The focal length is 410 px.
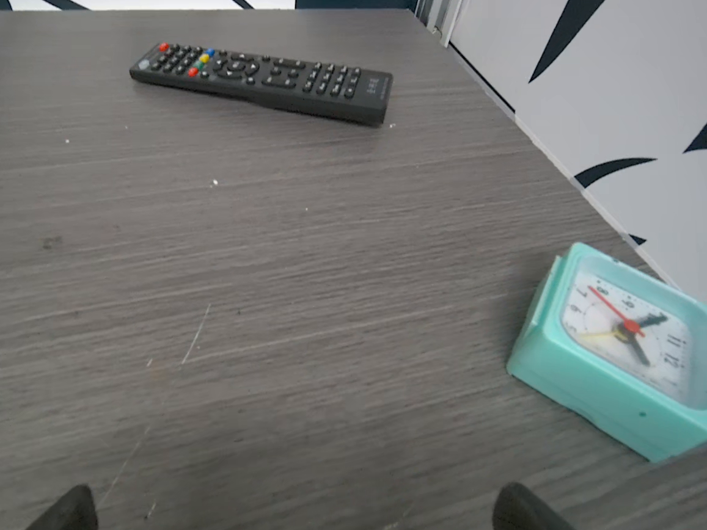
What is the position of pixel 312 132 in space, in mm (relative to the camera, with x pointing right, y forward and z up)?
(-29, 269, 81)

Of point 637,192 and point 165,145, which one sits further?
point 637,192

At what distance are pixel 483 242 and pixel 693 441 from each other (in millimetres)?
112

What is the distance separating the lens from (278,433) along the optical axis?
0.15m

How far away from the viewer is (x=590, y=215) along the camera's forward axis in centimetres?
26.5

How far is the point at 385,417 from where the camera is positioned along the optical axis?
0.525 feet

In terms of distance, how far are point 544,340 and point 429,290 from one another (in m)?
0.05

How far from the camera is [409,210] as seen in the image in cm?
23.8

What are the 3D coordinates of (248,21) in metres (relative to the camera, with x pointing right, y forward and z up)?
(-0.096, 0.359, 0.204)

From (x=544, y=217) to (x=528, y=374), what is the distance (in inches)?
4.34

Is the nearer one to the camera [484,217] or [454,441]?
[454,441]

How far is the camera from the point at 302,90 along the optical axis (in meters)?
0.27

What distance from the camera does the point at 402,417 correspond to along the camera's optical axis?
0.530ft

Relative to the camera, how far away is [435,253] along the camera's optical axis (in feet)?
0.73

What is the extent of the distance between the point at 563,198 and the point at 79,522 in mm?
279

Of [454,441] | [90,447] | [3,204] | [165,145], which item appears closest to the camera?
[90,447]

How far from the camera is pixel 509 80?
41.2cm

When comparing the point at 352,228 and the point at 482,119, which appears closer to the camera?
the point at 352,228

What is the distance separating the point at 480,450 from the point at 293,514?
0.07 meters

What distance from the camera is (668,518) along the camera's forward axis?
0.524ft

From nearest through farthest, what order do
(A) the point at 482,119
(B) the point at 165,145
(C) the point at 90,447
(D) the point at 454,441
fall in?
(C) the point at 90,447
(D) the point at 454,441
(B) the point at 165,145
(A) the point at 482,119

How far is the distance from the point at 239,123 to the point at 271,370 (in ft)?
0.55

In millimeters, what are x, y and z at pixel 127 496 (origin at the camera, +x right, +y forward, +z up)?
(-74, 125, -71)
